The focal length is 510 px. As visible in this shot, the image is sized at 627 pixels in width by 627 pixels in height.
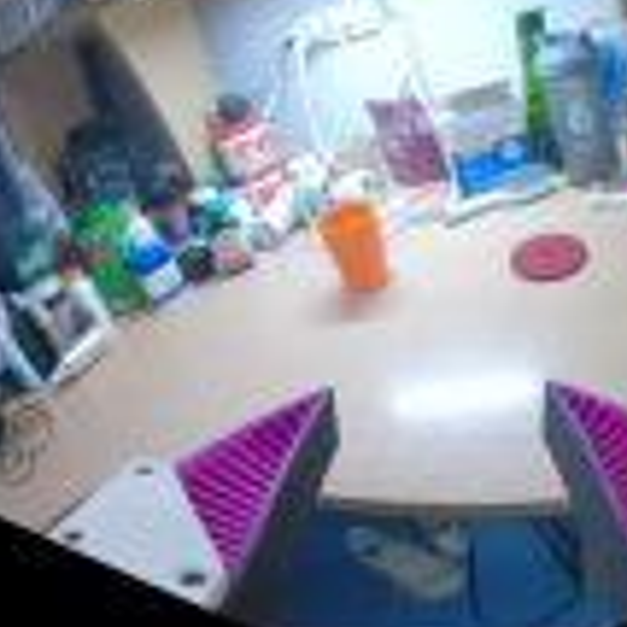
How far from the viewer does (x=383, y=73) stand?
3.002 ft

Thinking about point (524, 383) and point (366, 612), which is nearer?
point (524, 383)

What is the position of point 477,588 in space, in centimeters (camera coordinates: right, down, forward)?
(33.4, 69.1, 106.1)

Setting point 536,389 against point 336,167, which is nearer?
point 536,389

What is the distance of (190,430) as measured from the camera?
54.6 cm

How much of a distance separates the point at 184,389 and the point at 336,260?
0.814 feet

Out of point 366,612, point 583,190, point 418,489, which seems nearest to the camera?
point 418,489

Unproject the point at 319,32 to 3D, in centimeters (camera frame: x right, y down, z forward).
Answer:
(-0.8, -52.8, 87.5)

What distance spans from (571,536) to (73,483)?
1047 mm

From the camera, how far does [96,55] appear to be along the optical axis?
41.18 inches

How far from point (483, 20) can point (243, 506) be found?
938 millimetres

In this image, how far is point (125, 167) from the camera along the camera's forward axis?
920mm

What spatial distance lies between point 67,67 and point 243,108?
497mm

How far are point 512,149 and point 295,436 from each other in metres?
0.70

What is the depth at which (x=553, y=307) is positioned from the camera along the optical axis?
48.9cm

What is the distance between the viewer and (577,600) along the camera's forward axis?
0.92m

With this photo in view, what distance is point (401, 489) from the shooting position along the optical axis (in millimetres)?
396

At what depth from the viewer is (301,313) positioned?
0.66 m

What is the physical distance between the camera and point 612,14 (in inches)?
26.72

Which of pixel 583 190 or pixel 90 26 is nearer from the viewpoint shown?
pixel 583 190

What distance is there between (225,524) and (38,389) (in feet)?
2.44

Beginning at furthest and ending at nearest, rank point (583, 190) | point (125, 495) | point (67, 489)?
point (583, 190) → point (67, 489) → point (125, 495)

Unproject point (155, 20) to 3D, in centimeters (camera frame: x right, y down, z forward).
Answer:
(-30.6, -47.9, 76.2)
